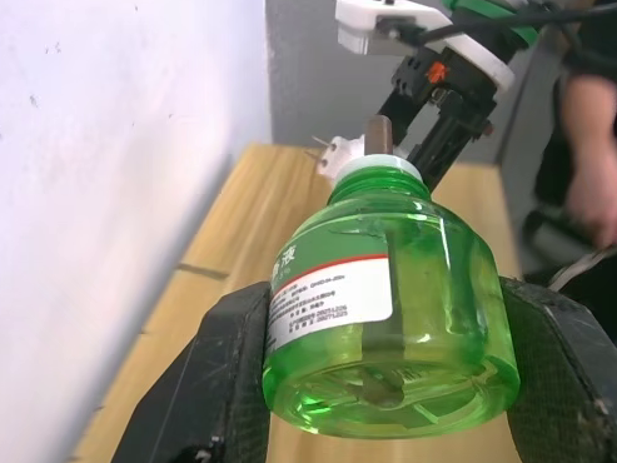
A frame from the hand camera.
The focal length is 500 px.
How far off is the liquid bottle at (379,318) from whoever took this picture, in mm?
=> 69 mm
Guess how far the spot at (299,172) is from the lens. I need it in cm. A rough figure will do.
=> 55 cm
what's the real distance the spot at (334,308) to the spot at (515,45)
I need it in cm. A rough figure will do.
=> 25 cm
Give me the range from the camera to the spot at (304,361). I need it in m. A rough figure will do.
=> 0.07 m
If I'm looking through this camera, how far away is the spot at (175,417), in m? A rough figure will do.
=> 0.06 m
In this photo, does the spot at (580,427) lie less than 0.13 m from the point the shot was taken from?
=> Yes
